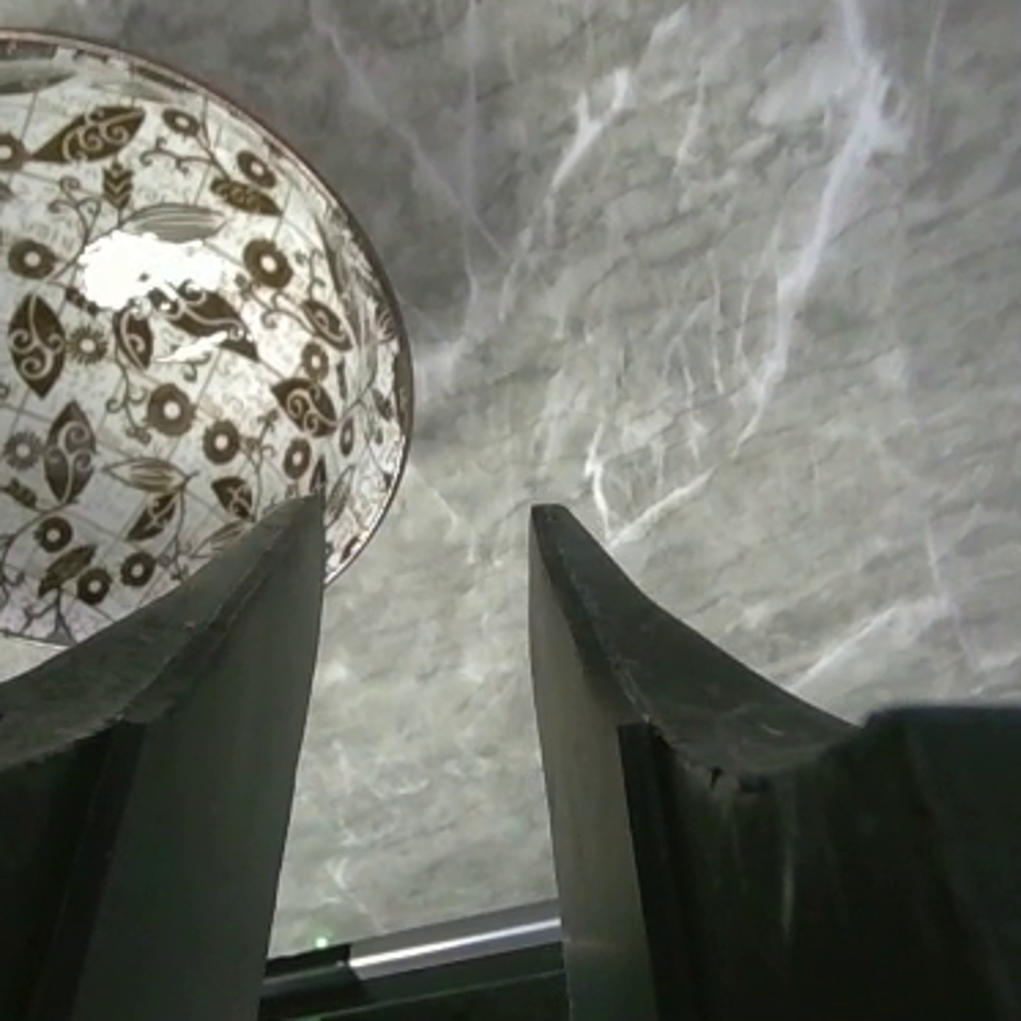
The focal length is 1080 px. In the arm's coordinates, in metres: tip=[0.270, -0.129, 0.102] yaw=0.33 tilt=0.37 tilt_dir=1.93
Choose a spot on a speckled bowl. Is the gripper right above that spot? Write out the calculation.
Speckled bowl: pixel (53, 332)
Going straight down, the gripper lands at: (443, 269)
Error right in the picture ≈ -0.082 m
Error up in the picture ≈ -0.008 m
Picture right, in the arm's axes = (cos(yaw), sin(yaw)) = (cos(0.33), sin(0.33)) = (0.946, 0.324)
Picture up, in the arm's axes = (-sin(yaw), cos(yaw)) = (-0.324, 0.946)
Move = error right × picture right + error up × picture up = -0.082 × (0.946, 0.324) + (-0.008) × (-0.324, 0.946) = (-0.075, -0.034) m
Target = tip + move = (0.270, -0.129) + (-0.075, -0.034) = (0.195, -0.163) m
Length of the move = √((-0.075)² + (-0.034)²) = 0.082 m
Lined up (within 0.02 m)? 0.082 ≥ 0.02, so no
